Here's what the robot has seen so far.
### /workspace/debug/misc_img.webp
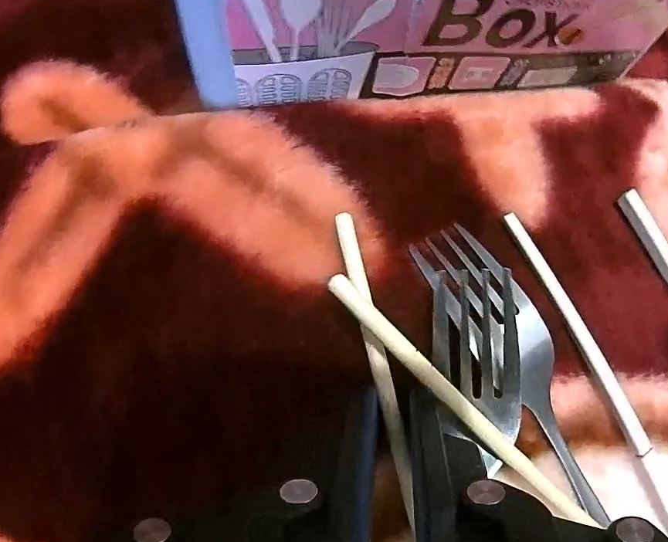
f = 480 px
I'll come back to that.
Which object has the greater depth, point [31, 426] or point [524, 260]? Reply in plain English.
Between point [31, 426] and point [524, 260], the more distant from the lens is point [524, 260].

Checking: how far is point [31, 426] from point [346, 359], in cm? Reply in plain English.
Going straight from point [31, 426] to point [346, 359] covers 9.4 cm.

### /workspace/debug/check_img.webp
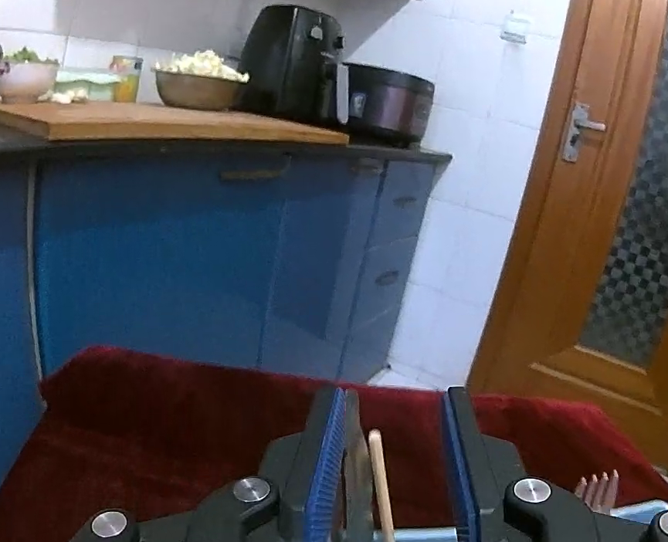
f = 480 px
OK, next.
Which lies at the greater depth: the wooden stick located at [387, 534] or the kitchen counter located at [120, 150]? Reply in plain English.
Of the wooden stick located at [387, 534] and the kitchen counter located at [120, 150], the one with the larger depth is the kitchen counter.

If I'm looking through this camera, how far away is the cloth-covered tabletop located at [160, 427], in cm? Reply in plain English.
The cloth-covered tabletop located at [160, 427] lies at roughly 35.3 cm from the camera.

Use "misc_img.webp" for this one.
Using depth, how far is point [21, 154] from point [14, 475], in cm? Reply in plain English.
A string stretched from point [21, 154] to point [14, 475] would measure 10.1 cm.

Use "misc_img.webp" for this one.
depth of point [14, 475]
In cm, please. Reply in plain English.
The picture puts point [14, 475] at a depth of 10.7 cm.

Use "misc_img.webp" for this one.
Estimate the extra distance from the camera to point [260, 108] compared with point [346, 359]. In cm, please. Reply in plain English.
Subtracting the depth of point [346, 359] from that of point [260, 108] gives 2.3 cm.

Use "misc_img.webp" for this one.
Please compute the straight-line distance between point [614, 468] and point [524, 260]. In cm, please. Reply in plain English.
In the real scene, point [614, 468] and point [524, 260] are separated by 7.3 cm, point to point.

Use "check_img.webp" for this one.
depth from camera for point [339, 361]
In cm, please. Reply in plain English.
The depth at point [339, 361] is 131.0 cm.

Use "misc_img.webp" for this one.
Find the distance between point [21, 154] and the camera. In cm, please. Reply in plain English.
The z-distance from the camera to point [21, 154] is 13.4 cm.

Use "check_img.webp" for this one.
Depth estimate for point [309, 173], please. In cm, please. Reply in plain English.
Point [309, 173] lies at roughly 87.9 cm from the camera.

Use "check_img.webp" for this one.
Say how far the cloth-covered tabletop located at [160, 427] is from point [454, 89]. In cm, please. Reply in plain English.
Measured point to point, the cloth-covered tabletop located at [160, 427] and point [454, 89] are 135.3 cm apart.

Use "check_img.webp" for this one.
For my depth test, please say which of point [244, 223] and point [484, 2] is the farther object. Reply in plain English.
Of the pair point [244, 223] and point [484, 2], the one farther out is point [484, 2].

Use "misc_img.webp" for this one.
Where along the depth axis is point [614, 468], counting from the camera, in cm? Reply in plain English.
Measured from the camera, point [614, 468] is 12.1 cm away.

